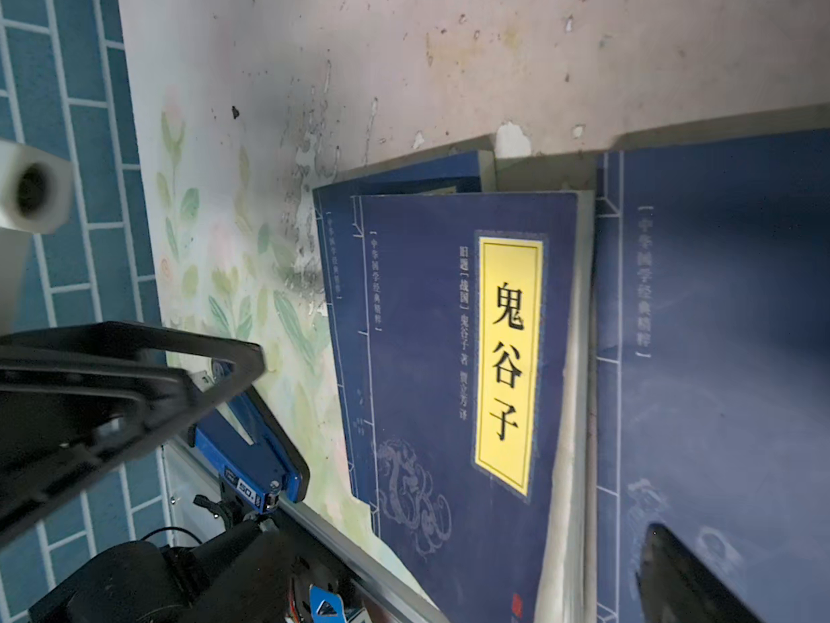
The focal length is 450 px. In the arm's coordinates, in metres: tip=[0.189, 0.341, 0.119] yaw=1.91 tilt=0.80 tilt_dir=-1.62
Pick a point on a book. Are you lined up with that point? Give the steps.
Book: at (475, 262)
Where the gripper would land if lowered vertically: (628, 407)
Gap right in the picture: about -0.063 m
Gap up in the picture: about 0.042 m
Picture right, in the arm's axes = (cos(yaw), sin(yaw)) = (cos(1.91), sin(1.91)) = (-0.333, 0.943)
Picture up, in the arm's axes = (-sin(yaw), cos(yaw)) = (-0.943, -0.333)
Move = gap right * picture right + gap up * picture up = -0.063 * (-0.333, 0.943) + 0.042 * (-0.943, -0.333) = (-0.019, -0.073) m
Target = tip + move = (0.189, 0.341) + (-0.019, -0.073) = (0.170, 0.268) m
Distance to move = sqrt((-0.019)^2 + (-0.073)^2) = 0.075 m
Lined up (within 0.02 m)? 0.075 >= 0.02, so no
